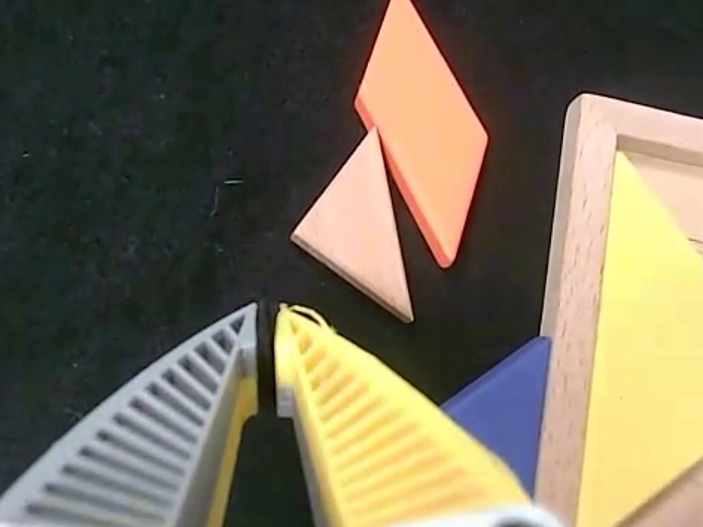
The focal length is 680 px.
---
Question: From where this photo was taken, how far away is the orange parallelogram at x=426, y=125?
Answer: Approx. 6.7 in.

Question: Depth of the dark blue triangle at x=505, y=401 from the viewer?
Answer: Approx. 6.2 in.

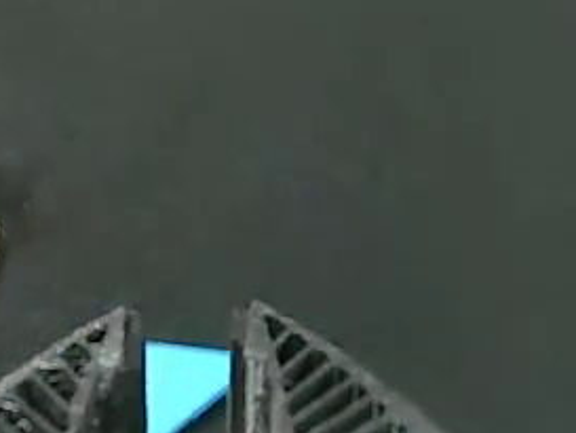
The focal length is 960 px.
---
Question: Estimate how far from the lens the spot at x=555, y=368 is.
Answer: Approx. 12.0 in.

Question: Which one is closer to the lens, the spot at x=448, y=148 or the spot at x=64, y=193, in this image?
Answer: The spot at x=64, y=193.

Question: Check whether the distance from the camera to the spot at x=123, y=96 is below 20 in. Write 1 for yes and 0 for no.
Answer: 1

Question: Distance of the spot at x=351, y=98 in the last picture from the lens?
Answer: Approx. 13.3 in.

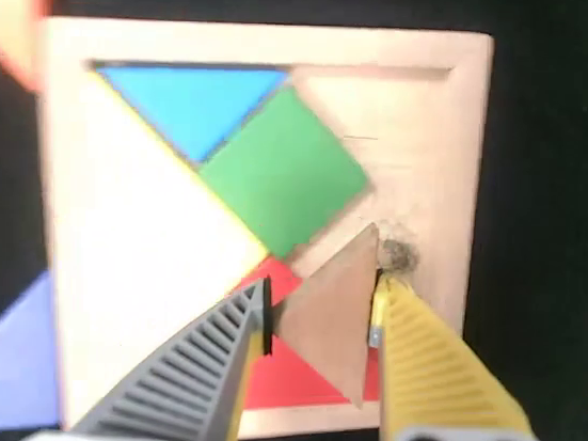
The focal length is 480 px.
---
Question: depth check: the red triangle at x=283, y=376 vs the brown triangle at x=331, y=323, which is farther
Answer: The red triangle.

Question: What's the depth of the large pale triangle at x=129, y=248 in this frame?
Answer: Approx. 5.4 in.

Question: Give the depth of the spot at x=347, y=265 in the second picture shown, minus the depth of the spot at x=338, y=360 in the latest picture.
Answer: 7.1 in.

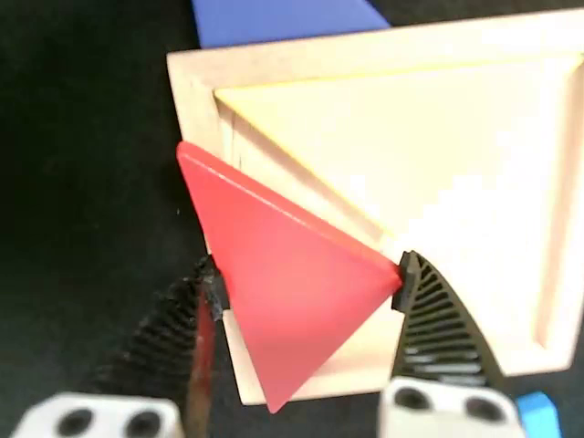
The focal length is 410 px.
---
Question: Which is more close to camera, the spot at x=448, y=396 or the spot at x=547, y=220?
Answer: The spot at x=448, y=396.

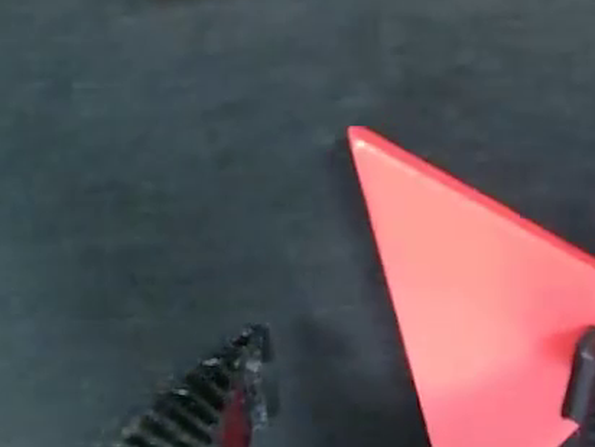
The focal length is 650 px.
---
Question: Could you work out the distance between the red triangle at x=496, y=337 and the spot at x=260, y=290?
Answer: Approx. 1.8 in.

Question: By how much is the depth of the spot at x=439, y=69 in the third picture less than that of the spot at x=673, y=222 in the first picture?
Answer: 1.2 in.

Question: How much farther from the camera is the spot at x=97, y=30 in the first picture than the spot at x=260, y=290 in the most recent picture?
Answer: 1.6 in.

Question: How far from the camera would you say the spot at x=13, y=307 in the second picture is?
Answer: Approx. 10.5 in.

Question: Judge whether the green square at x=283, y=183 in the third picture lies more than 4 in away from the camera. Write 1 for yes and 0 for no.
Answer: 1

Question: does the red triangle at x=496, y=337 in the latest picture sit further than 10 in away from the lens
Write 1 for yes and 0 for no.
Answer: 0

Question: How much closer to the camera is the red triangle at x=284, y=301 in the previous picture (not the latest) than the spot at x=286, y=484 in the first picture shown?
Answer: 1.2 in.

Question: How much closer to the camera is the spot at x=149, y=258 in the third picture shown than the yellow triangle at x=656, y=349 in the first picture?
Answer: 1.1 in.

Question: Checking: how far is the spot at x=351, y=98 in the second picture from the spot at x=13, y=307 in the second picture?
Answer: Approx. 5.5 in.

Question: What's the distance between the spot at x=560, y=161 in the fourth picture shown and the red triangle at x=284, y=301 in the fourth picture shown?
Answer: Approx. 3.8 in.

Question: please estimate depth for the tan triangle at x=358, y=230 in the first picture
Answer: Approx. 6.3 in.

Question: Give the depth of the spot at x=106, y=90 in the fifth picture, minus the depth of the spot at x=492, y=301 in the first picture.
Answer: -2.2 in.

